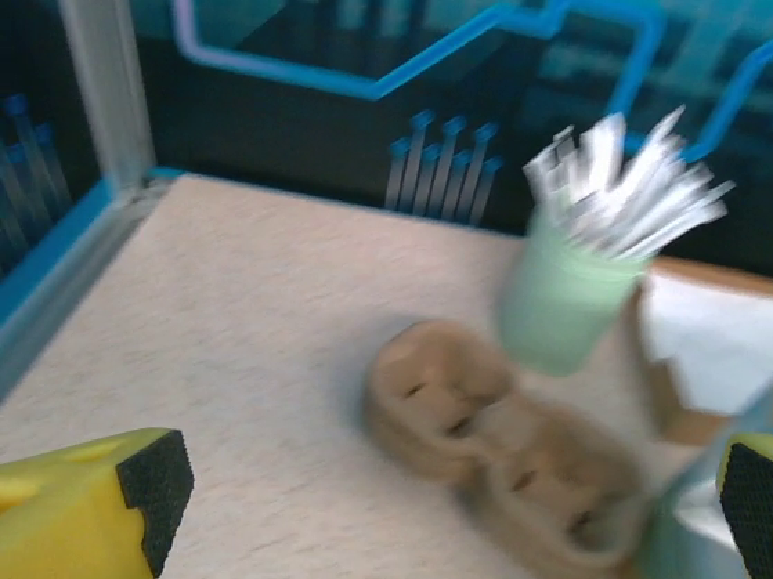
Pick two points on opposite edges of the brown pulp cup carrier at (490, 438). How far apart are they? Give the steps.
Real size ≈ 21.4 cm
Edges: (382, 348), (630, 554)
Apparent size = √((630 − 382)² + (554 − 348)²) = 322 px
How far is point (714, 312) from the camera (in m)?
0.584
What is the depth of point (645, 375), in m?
0.550
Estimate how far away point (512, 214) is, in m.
0.693
